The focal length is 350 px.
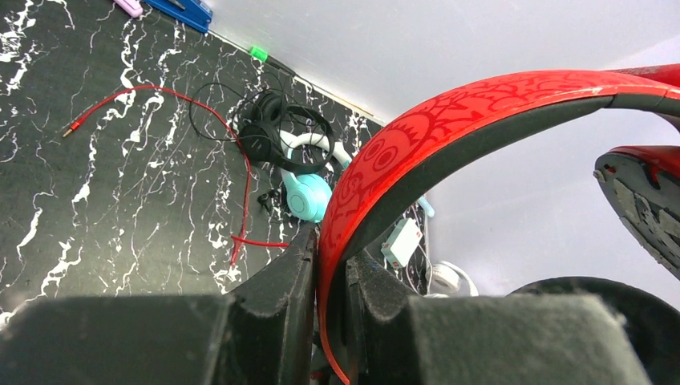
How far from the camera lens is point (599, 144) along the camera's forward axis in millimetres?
668

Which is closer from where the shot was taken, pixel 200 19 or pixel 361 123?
pixel 200 19

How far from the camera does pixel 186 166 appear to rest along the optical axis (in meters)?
0.547

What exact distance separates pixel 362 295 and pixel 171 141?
544 millimetres

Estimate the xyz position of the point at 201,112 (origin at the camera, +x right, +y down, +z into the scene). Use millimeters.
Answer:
(-225, -142, 590)

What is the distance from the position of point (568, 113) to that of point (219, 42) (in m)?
0.675

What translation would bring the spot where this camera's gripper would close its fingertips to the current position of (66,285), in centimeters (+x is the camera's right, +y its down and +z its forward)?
(-32.0, 9.1, 26.4)

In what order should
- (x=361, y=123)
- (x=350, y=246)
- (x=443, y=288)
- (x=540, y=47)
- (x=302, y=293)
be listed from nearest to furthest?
1. (x=302, y=293)
2. (x=350, y=246)
3. (x=540, y=47)
4. (x=443, y=288)
5. (x=361, y=123)

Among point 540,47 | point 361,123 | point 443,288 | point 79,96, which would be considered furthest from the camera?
point 361,123

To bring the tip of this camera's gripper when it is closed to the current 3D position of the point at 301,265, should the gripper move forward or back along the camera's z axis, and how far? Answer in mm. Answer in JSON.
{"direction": "back", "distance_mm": 50}

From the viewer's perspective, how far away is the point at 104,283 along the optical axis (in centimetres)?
43.8

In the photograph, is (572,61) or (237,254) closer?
(237,254)

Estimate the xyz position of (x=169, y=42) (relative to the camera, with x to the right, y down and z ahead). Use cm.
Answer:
(-28.0, -26.1, 58.6)

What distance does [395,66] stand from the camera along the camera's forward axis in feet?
2.423

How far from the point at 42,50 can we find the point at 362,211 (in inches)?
22.73

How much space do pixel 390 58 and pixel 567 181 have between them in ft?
1.441

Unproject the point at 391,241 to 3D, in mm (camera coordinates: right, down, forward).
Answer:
(129, 102, 772)

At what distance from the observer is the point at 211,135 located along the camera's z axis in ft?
1.931

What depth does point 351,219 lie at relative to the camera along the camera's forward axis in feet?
0.343

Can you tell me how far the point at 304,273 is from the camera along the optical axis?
95 mm

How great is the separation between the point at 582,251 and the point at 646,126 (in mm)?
250

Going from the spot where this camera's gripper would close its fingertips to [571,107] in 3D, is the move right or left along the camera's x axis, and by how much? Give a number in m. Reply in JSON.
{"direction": "right", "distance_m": 0.068}

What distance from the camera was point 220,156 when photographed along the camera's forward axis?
590mm

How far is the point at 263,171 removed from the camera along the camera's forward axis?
0.635 metres

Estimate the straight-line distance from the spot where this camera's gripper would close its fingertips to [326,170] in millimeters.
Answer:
590

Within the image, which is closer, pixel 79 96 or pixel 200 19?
pixel 79 96

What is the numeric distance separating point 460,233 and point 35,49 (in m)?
0.872
